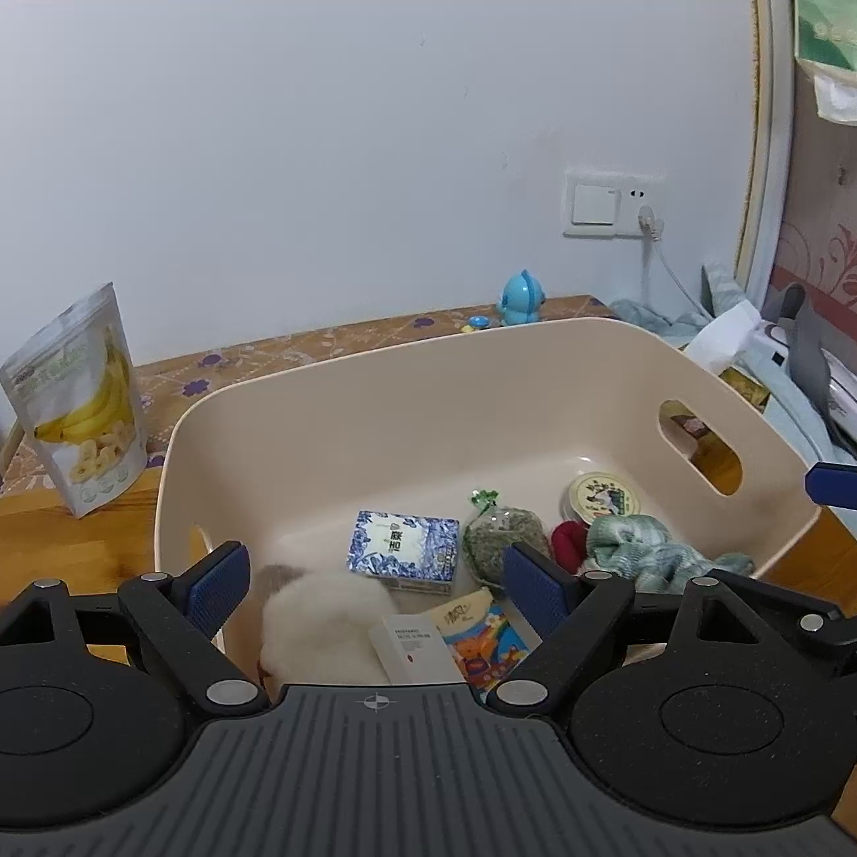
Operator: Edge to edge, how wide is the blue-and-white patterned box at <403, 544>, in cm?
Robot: Just about 6.3 cm.
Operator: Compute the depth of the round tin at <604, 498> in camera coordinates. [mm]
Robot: Its depth is about 302 mm.
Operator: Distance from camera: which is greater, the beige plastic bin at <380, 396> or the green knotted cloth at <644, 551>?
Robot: The beige plastic bin is more distant.
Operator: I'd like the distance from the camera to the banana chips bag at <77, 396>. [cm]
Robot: That's 31.4 cm.
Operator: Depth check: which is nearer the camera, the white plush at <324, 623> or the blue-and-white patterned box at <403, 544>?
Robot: The white plush is the nearer one.
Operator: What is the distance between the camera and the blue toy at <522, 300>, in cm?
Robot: 50.6 cm, roughly.
